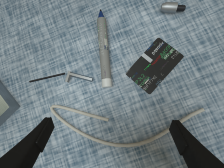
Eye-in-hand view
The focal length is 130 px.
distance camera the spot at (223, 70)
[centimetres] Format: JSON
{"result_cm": 20.0}

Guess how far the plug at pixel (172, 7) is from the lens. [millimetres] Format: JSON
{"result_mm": 209}

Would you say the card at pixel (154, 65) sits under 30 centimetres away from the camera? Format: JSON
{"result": true}

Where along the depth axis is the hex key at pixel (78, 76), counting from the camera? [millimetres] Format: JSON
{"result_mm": 221}

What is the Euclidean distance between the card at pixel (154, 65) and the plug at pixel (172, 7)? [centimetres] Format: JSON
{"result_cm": 9.8}

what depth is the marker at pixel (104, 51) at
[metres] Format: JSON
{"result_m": 0.211}

